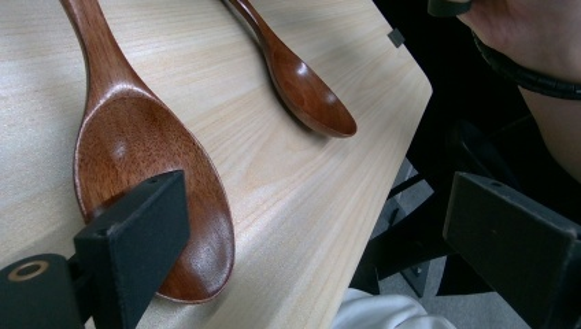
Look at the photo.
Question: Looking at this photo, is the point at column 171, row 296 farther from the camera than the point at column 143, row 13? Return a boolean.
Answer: false

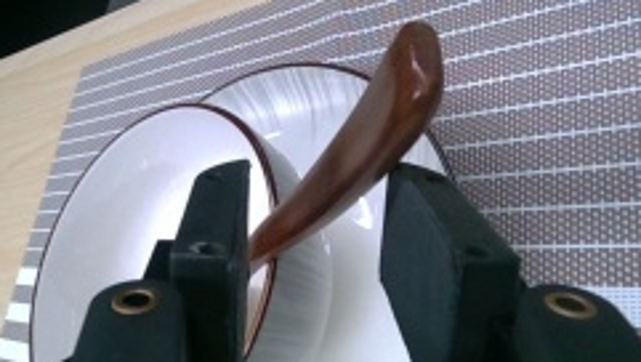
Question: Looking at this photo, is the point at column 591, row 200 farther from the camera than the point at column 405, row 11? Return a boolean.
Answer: false

